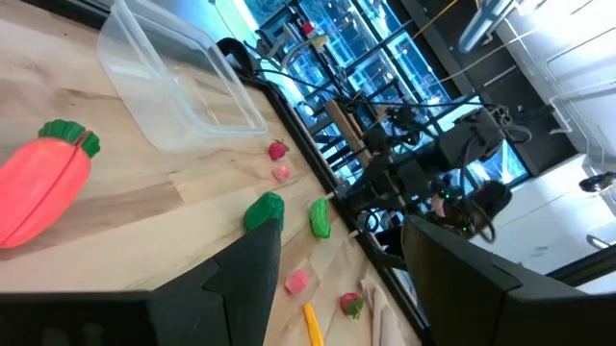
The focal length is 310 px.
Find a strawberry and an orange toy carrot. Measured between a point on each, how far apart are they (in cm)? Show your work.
Strawberry: pixel (351, 301), depth ≈ 48.2 cm
Orange toy carrot: pixel (45, 169), depth ≈ 17.6 cm
Offset across the image ≈ 29.2 cm
Depth offset = 48.2 − 17.6 = 30.6 cm
Total distance = √(offset across the image² + depth offset²) = √(29.2² + 30.6²) = 42.3 cm
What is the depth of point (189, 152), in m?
0.369
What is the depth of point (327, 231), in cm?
56.4
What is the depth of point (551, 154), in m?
3.895
